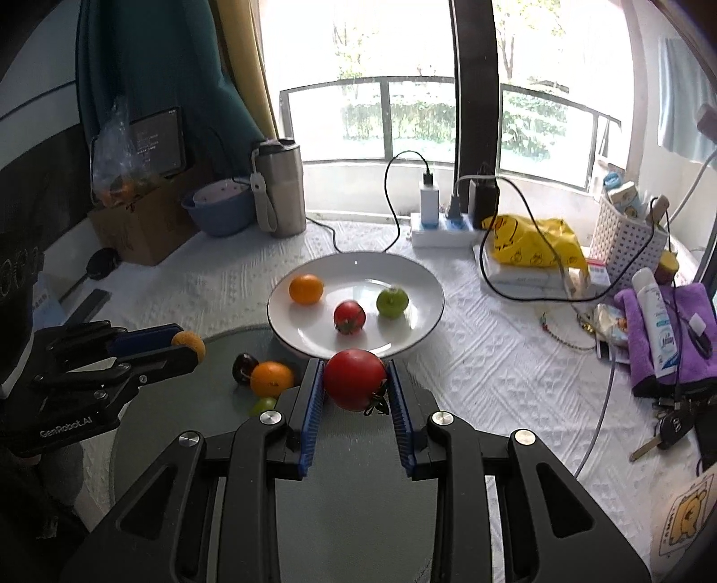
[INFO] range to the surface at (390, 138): 1645 mm
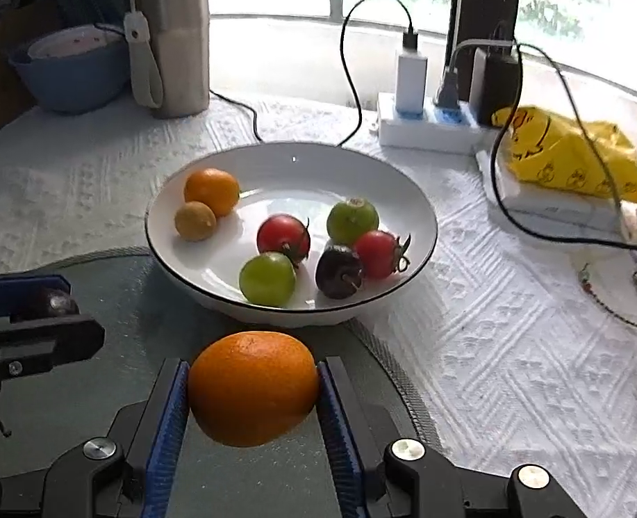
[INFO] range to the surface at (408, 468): 75 mm
